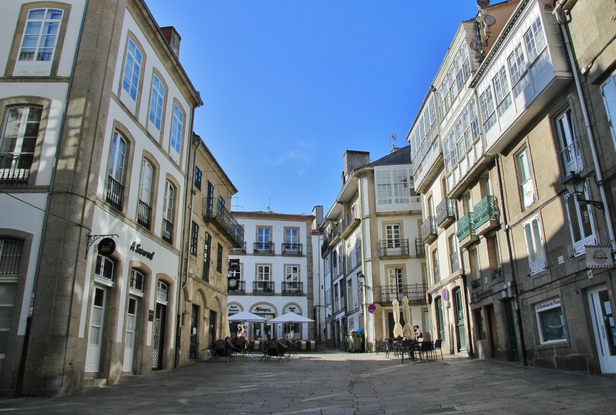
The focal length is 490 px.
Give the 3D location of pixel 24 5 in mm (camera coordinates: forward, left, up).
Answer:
(13242, 7674, 5469)

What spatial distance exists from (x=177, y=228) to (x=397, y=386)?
427 inches

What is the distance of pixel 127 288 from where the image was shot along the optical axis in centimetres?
1409

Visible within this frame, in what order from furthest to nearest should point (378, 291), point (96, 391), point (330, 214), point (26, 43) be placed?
1. point (330, 214)
2. point (378, 291)
3. point (26, 43)
4. point (96, 391)

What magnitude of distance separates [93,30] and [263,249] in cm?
3222

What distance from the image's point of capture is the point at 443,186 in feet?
76.0

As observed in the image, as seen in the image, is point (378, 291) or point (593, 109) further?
point (378, 291)

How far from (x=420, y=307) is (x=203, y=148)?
17.0 meters

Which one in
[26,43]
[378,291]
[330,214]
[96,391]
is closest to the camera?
[96,391]

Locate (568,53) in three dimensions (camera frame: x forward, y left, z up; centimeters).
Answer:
(1260, -671, 397)

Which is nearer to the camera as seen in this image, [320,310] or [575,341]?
[575,341]

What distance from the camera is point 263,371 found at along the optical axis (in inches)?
622

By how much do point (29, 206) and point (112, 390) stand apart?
4.67 metres

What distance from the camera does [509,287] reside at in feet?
53.1

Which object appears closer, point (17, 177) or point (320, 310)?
point (17, 177)

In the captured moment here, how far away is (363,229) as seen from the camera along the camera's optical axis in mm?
32531

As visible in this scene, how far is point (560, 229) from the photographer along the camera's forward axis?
519 inches

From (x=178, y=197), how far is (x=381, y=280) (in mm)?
16522

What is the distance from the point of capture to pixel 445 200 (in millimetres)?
22062

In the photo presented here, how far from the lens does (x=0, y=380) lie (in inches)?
399

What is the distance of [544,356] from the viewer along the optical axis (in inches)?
556

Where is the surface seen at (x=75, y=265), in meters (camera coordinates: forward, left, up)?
(11.06, 5.26, -1.31)

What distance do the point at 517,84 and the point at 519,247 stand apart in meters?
5.11
